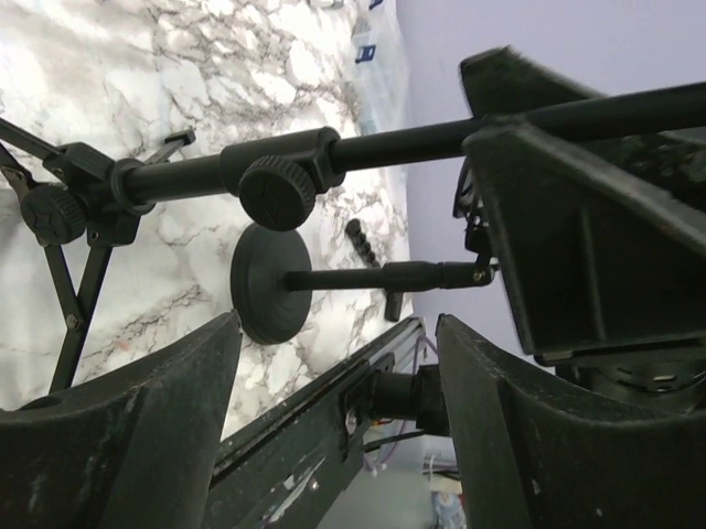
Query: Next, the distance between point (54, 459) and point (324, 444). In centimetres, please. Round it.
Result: Roughly 45 cm.
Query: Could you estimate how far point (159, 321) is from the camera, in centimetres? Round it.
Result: Close to 27 cm.
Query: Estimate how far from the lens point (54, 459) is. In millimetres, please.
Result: 55 mm from the camera.
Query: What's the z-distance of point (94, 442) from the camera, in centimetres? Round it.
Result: I'd say 6 cm.
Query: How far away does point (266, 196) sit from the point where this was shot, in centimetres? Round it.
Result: About 12 cm from the camera.
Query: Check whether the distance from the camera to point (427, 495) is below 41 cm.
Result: No.
